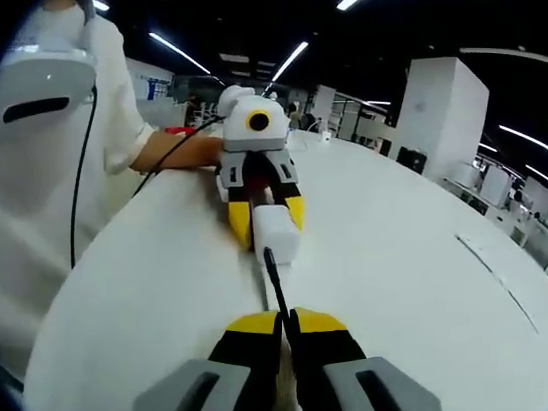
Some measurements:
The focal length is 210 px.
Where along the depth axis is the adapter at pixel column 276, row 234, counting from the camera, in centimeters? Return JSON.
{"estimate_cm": 17.0}
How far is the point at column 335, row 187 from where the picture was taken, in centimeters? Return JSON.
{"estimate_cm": 42.5}
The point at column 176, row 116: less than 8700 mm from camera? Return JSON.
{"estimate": true}
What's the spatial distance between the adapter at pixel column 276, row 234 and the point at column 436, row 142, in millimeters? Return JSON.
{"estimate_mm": 3001}
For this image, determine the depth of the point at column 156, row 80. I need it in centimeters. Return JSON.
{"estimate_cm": 452.0}
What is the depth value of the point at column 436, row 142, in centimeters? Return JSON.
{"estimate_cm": 210.4}
